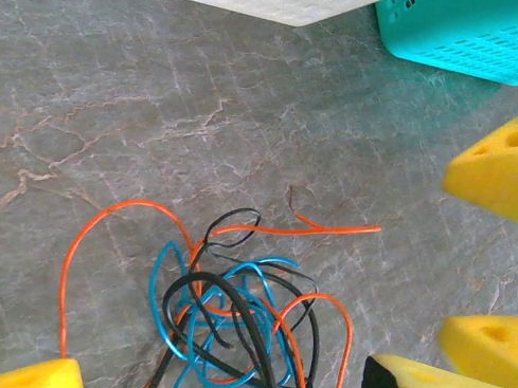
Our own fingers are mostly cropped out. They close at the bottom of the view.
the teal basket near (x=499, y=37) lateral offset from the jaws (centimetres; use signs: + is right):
17
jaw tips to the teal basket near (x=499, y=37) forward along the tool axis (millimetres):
204
